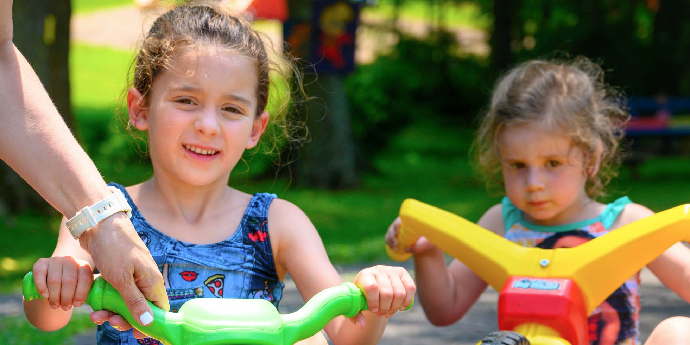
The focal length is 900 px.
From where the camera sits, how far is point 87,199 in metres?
1.62

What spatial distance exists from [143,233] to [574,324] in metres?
1.06

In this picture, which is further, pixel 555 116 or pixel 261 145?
pixel 261 145

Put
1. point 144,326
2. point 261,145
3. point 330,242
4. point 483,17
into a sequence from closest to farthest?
1. point 144,326
2. point 261,145
3. point 330,242
4. point 483,17

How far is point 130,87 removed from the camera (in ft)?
7.24

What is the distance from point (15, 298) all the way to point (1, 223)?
295 centimetres

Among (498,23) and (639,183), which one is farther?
(498,23)

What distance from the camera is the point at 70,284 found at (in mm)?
1462

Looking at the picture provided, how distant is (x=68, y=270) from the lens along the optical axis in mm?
1472

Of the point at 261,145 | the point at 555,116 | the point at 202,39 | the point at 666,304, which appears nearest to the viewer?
the point at 202,39

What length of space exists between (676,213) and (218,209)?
1.12 m

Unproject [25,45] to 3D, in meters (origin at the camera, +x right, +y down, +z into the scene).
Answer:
(-2.95, -1.18, 8.15)

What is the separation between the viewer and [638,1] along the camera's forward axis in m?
19.6

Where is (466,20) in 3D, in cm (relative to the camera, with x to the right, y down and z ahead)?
(409, -514, 3084)

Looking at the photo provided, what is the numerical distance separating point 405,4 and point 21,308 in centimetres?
2415

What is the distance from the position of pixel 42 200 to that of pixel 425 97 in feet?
39.8

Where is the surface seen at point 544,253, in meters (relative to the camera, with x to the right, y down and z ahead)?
(0.51, 0.21, 2.32)

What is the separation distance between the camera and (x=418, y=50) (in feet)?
66.6

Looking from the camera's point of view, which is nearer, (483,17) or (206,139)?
(206,139)

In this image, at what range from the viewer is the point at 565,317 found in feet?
7.15

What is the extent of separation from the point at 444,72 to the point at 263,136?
17153mm

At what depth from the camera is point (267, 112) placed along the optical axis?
225 centimetres

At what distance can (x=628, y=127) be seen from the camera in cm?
1296
